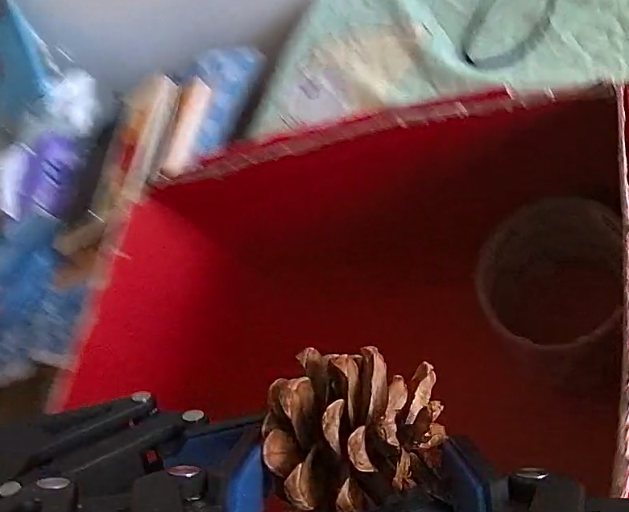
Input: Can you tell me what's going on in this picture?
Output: A gripper is holding a brown object with woody scales over a red-lined container that has a clear round item inside, with blurry clutter in the background.
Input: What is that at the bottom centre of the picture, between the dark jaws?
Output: It's a brown pine cone.
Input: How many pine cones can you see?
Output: Just one.
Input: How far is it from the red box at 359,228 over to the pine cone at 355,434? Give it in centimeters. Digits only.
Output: 22.0
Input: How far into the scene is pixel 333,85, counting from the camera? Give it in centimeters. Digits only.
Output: 54.0
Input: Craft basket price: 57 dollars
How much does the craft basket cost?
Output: The craft basket costs 57 dollars.
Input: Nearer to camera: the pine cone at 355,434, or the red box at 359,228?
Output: pine cone
